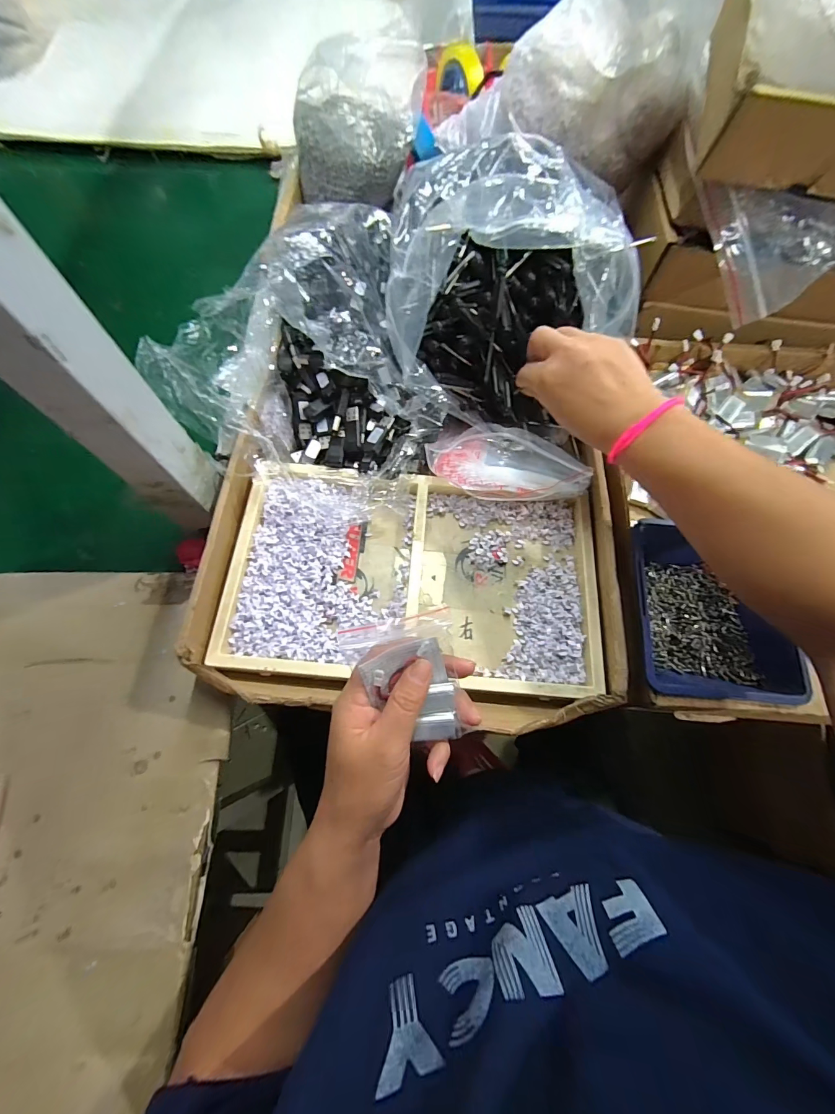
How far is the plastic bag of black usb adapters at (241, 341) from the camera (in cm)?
36.4
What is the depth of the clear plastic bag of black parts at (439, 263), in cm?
36.8
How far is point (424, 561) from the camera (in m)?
0.34
